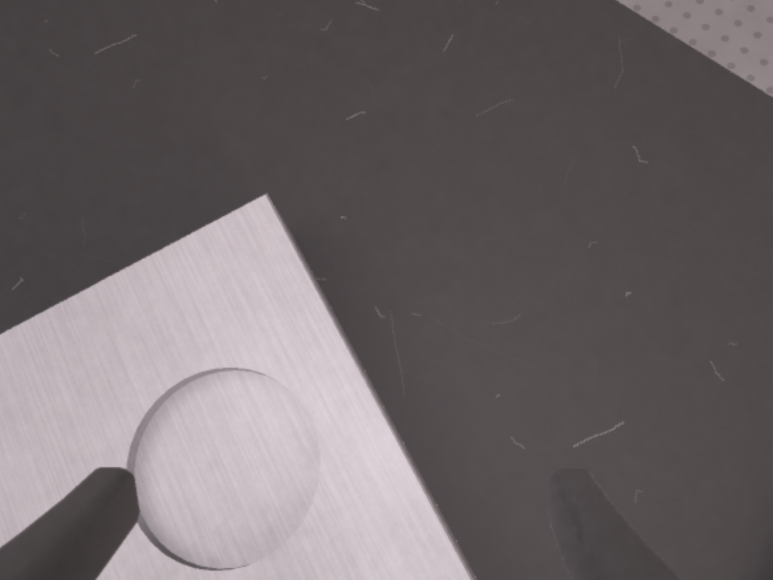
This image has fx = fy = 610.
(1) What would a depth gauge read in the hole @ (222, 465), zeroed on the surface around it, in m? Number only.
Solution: 0.004
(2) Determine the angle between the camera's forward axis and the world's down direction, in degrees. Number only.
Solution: 19
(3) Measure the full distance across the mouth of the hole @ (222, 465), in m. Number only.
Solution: 0.041
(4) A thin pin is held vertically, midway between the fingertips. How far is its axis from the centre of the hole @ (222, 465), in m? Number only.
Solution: 0.030
